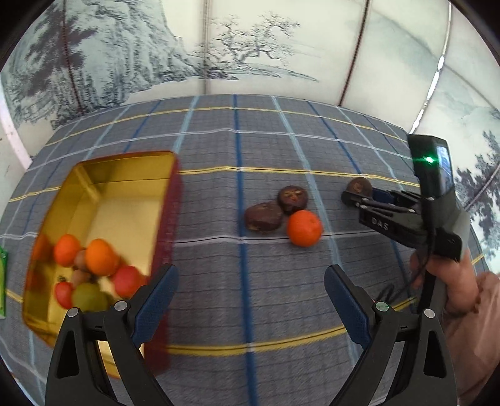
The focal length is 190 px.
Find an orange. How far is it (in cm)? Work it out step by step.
Location: (304, 229)
Opposite edges: (300, 246), (309, 210)
Span in the image = √((309 - 300)² + (246 - 210)²) = 37 px
Physical span ≈ 3.8 cm
Distance from the camera = focal length × physical span / span in the image = 190 × 3.8 / 37 = 19.5 cm
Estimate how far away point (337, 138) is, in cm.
35.5
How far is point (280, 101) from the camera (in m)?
0.447
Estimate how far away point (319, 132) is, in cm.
35.9
